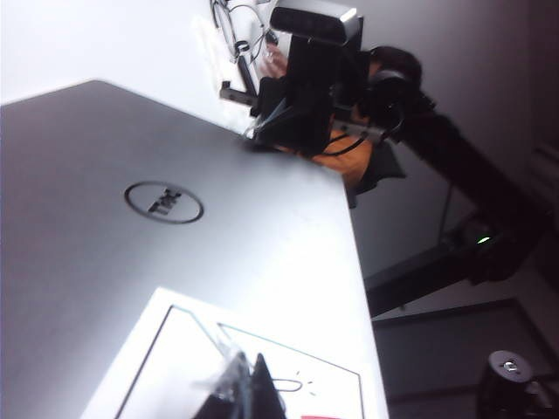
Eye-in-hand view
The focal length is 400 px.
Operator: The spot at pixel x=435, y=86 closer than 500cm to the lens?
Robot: yes
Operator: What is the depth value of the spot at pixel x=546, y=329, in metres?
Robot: around 3.143m
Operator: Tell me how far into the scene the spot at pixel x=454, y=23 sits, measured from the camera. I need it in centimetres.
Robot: around 267.3cm
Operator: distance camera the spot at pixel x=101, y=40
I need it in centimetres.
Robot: around 38.1cm
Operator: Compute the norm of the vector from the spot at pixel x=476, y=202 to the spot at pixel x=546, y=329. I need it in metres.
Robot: around 3.349m
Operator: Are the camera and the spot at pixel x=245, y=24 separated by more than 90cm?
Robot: yes
